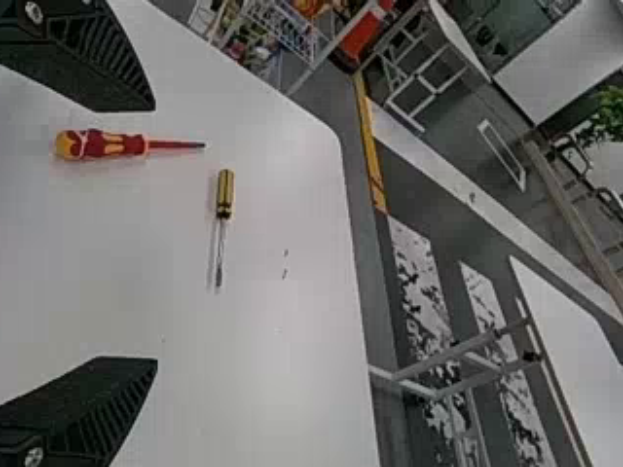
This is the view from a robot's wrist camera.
the spot at pixel 520,347 depth (from camera): 2.81 m.
depth at the spot at pixel 608,55: 7.36 m.
measured depth of the spot at pixel 306,168: 0.75 m.
depth reading for the spot at pixel 507,415: 2.21 m.
the spot at pixel 127,267 camera distance: 0.42 m.
distance from camera to the spot at pixel 534,370: 2.74 m.
camera range to the spot at pixel 497,431: 2.07 m.
